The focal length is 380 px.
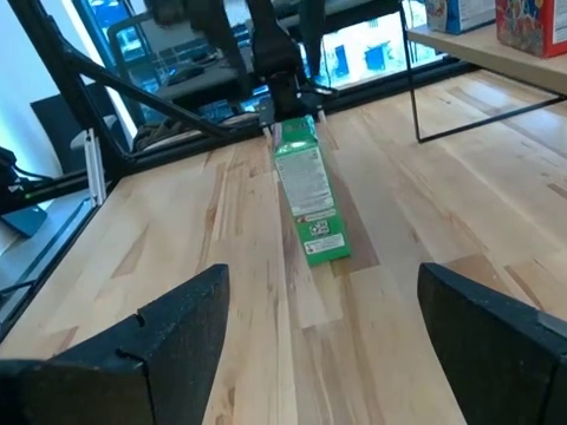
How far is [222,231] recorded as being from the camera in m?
0.476

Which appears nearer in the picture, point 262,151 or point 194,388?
point 194,388

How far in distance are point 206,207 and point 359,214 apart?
23.3cm

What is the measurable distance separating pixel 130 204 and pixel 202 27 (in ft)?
1.363

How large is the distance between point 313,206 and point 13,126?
3819 mm

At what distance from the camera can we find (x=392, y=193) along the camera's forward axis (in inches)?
17.11

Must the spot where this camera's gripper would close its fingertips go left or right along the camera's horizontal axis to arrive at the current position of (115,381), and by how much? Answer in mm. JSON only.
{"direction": "left", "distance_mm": 36}

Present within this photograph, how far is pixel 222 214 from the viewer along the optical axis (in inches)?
20.33

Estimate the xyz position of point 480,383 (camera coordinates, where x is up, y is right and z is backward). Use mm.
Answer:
(-34, 40, -76)

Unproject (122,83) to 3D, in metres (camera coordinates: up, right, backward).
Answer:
(0.231, -0.288, -0.687)

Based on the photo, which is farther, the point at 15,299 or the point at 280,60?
the point at 280,60

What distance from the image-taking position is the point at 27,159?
10.952 feet

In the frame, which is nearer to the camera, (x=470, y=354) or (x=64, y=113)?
(x=470, y=354)

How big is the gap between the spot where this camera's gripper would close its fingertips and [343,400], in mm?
174

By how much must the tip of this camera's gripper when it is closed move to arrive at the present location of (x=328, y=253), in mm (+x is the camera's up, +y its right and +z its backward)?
(-20, 30, -250)

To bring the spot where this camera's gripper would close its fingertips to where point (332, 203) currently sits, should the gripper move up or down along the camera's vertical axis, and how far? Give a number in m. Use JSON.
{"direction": "up", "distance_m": 0.026}

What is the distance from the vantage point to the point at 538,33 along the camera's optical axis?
0.237 meters

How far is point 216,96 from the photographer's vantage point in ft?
3.576

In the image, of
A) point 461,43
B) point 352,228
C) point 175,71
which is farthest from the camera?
point 175,71

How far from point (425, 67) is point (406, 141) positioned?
295mm

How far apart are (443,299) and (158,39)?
6.223 feet

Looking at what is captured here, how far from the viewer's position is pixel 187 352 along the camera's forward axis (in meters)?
0.075

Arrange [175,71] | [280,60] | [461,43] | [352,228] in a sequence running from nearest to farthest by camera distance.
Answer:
[461,43] → [352,228] → [280,60] → [175,71]

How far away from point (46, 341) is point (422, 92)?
670 millimetres

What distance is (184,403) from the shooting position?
0.075 meters

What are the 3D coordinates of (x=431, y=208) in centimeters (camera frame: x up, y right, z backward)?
(0.4, 15.3, -39.0)

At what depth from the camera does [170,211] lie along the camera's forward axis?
57.0 centimetres
